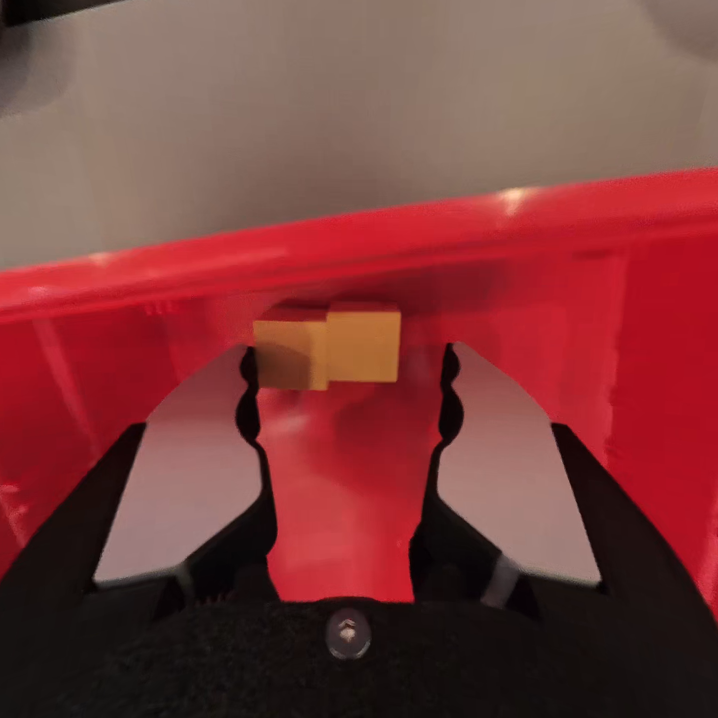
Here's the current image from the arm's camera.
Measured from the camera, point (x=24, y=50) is 0.13 m away.
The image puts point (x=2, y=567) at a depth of 0.09 m.
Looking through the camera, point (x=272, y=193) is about 0.14 m away.
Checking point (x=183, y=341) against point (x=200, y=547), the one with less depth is point (x=200, y=547).
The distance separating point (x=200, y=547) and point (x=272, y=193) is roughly 0.12 m.
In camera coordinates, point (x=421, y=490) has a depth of 0.18 m.
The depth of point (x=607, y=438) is 0.16 m.
